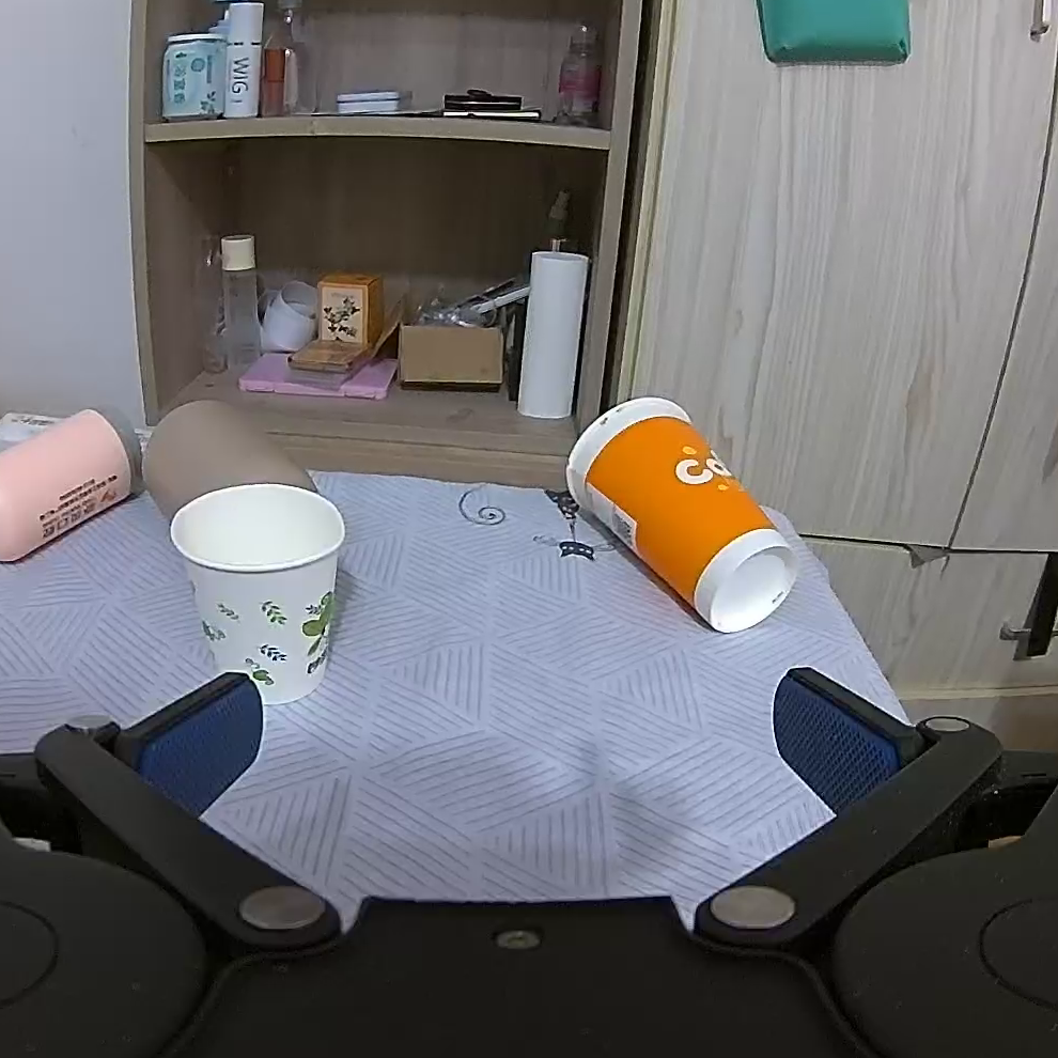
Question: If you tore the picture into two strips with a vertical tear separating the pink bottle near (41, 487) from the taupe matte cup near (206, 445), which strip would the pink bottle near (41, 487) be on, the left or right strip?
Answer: left

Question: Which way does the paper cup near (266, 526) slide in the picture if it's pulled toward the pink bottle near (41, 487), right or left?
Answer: left

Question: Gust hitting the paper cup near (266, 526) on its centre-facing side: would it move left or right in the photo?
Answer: left

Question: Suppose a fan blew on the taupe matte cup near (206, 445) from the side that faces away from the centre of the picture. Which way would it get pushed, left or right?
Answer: right

